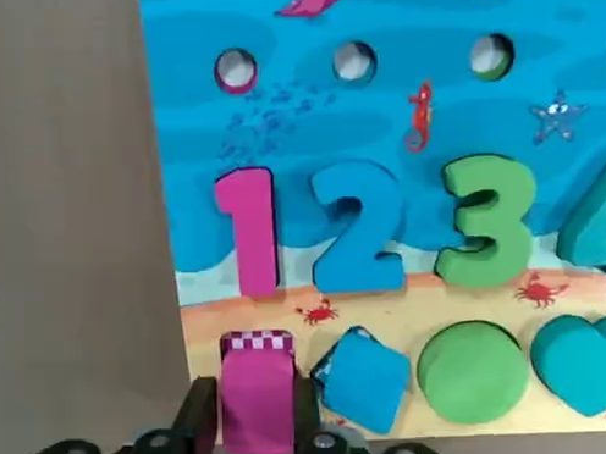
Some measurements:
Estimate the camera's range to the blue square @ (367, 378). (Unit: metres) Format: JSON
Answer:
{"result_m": 0.154}
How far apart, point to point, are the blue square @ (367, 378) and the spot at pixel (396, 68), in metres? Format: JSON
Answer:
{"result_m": 0.096}
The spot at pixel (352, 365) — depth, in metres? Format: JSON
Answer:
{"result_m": 0.153}
